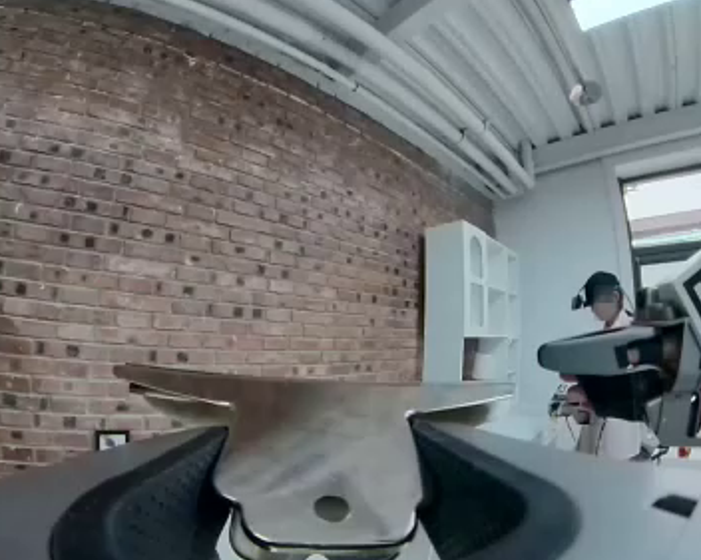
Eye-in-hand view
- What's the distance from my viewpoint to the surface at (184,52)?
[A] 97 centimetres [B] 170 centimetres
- A
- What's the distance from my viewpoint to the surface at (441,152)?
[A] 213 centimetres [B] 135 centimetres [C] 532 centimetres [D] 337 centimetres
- A
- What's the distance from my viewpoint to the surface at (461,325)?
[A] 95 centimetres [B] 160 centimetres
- B
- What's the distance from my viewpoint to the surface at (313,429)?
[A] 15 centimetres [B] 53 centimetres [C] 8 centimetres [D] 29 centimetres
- C
